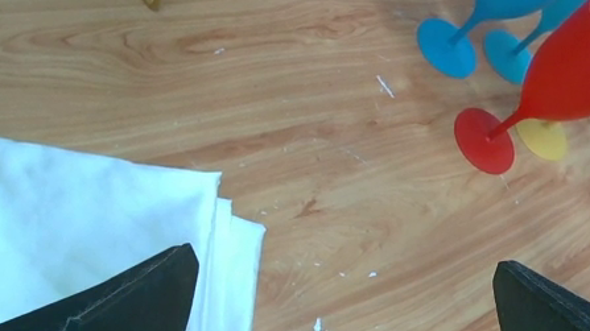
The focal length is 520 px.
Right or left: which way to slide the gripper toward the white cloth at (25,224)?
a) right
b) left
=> b) left
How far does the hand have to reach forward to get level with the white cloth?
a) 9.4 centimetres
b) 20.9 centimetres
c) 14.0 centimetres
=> a) 9.4 centimetres
